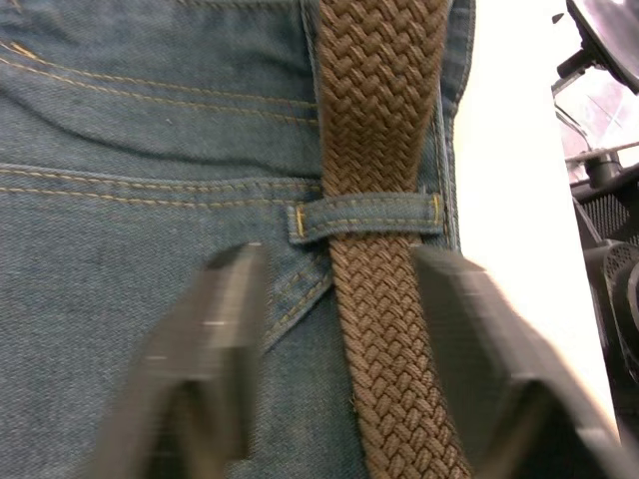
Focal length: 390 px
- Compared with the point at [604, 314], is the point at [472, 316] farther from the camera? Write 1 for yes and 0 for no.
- 0
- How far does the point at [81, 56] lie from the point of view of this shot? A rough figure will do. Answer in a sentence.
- The distance from the camera to the point at [81, 56] is 131 millimeters.
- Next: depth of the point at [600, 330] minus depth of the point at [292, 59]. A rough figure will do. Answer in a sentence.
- Relative to the point at [292, 59], the point at [600, 330] is further back by 46 millimeters.
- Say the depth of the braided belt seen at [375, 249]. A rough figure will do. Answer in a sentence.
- As far as I can tell, the braided belt seen at [375, 249] is 123 millimeters from the camera.
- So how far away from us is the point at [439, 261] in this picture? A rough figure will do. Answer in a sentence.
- Measured from the camera, the point at [439, 261] is 83 millimeters away.
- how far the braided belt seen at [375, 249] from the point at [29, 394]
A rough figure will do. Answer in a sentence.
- The point at [29, 394] lies at a distance from the braided belt seen at [375, 249] of about 99 millimeters.
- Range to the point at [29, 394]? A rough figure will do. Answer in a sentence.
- The estimated depth of the point at [29, 394] from the camera is 95 millimeters.
